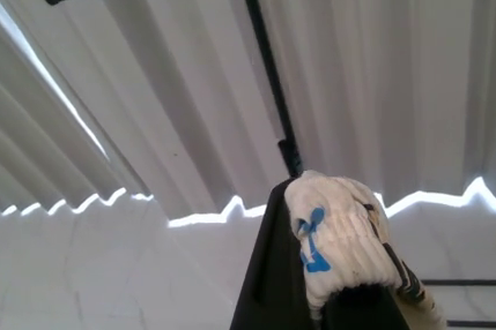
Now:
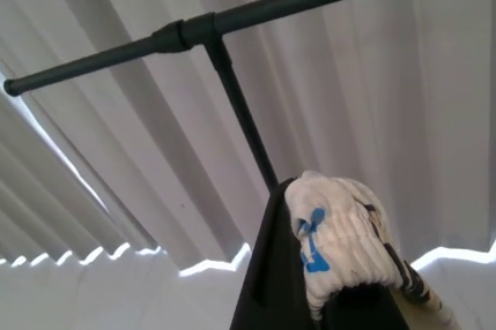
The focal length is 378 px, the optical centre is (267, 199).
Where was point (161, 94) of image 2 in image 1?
[165, 34]
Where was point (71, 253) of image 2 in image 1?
[64, 201]
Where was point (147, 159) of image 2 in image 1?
[148, 101]
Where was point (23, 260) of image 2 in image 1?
[14, 209]
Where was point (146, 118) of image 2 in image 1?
[149, 58]
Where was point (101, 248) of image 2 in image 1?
[95, 195]
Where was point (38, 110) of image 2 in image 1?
[39, 49]
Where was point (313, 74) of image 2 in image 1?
[312, 19]
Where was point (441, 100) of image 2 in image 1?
[427, 49]
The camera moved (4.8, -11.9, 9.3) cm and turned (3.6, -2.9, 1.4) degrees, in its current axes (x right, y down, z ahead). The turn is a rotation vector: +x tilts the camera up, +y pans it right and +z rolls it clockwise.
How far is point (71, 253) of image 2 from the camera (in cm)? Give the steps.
Match in image 1: (64, 201)
Lens distortion: small
Without the rotation = (64, 201) rotated by (-3.6, 2.9, -1.4) degrees = (88, 229)
Disparity in y = 229 − 253 = -24 px
Pixels from centre = 229 − 199 = 30 px
Depth = (focal length × move down − pixels from centre × move ahead) ÷ disparity = (378 × (-11.9) − 30 × 9.3) ÷ (-24) = (-4498.2 − 279) ÷ (-24) = -4777.2 ÷ (-24) = 199.0 cm
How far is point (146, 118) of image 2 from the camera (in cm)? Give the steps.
Match in image 1: (149, 58)
Lens distortion: small
Without the rotation = (149, 58) rotated by (-3.6, 2.9, -1.4) degrees = (169, 89)
Disparity in y = 89 − 118 = -29 px
Pixels from centre = 89 − 199 = -110 px
Depth = (focal length × move down − pixels from centre × move ahead) ÷ disparity = (378 × (-11.9) − (-110) × 9.3) ÷ (-29) = (-4498.2 − (-1023)) ÷ (-29) = -3475.2 ÷ (-29) = 119.8 cm
